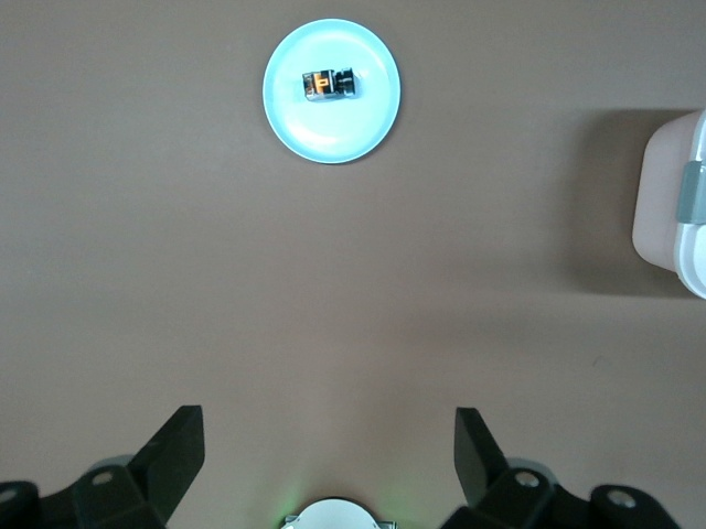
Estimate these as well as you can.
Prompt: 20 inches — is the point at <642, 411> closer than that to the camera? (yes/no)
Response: No

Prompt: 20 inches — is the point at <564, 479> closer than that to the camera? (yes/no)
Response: No

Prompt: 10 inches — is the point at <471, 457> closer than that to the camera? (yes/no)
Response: Yes

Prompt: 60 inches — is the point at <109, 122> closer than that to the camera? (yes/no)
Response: Yes

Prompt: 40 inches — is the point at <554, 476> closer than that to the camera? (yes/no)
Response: Yes

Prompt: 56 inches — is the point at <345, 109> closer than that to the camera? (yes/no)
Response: Yes

